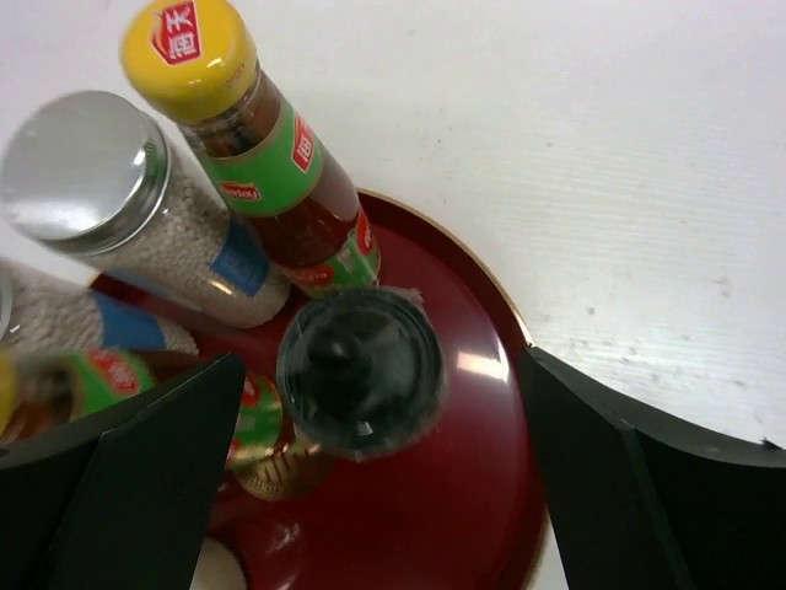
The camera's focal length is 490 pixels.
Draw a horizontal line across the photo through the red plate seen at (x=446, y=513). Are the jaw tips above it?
Yes.

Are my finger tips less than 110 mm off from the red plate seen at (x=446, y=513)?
no

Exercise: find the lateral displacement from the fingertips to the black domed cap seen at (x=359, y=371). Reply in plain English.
The TCP must translate sideways to align with the black domed cap seen at (x=359, y=371), by 6 mm to the left.

